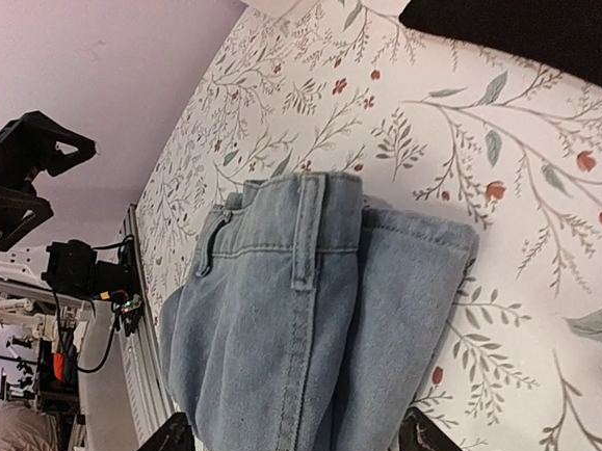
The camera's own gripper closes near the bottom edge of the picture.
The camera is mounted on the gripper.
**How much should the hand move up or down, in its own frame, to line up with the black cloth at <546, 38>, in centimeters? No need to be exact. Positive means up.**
13

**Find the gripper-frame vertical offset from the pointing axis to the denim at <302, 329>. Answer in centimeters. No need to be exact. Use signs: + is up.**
-3

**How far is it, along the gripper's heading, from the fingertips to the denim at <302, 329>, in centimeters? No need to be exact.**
8

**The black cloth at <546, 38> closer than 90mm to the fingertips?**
no

